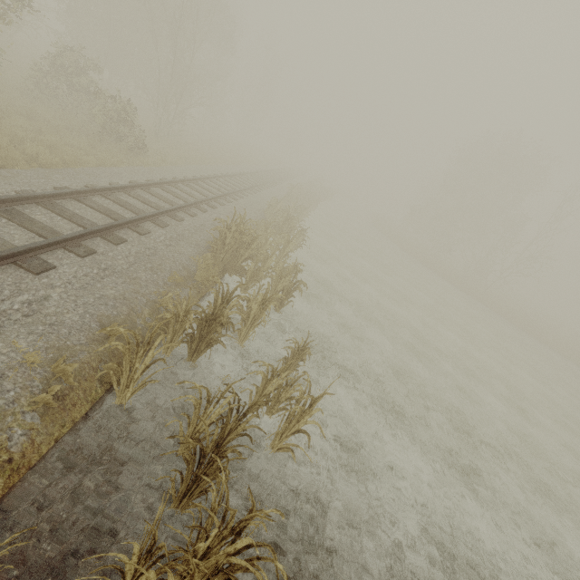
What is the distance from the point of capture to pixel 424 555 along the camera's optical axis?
5.09m

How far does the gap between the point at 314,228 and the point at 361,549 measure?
20343 mm

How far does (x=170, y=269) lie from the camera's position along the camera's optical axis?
7285 millimetres

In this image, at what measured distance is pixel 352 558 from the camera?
447 centimetres

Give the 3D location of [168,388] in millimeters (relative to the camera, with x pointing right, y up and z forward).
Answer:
(-2223, -1793, 5289)

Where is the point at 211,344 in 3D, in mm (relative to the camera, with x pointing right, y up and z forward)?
(-1624, -1136, 6008)

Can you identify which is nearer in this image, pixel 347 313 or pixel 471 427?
pixel 471 427

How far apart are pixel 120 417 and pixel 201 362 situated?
187 cm

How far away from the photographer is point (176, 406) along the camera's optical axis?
5.08 m

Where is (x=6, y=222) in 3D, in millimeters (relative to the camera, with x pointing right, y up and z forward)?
(-5527, 1318, 5660)

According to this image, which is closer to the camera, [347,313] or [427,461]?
[427,461]

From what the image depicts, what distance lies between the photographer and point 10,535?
3031 mm

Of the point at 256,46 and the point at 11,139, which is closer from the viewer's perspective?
the point at 11,139

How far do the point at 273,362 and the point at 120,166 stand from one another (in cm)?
1067

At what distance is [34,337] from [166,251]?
161 inches

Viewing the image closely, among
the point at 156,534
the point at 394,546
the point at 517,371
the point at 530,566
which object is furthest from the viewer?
the point at 517,371

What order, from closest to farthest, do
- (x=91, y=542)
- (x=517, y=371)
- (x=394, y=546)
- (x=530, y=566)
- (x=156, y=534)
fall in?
(x=156, y=534) < (x=91, y=542) < (x=394, y=546) < (x=530, y=566) < (x=517, y=371)

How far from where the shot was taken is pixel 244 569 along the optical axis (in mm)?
2752

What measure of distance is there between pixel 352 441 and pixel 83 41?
34104 mm

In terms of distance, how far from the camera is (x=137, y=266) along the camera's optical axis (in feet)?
22.1

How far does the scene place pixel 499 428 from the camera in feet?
34.0

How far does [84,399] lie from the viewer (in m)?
4.29
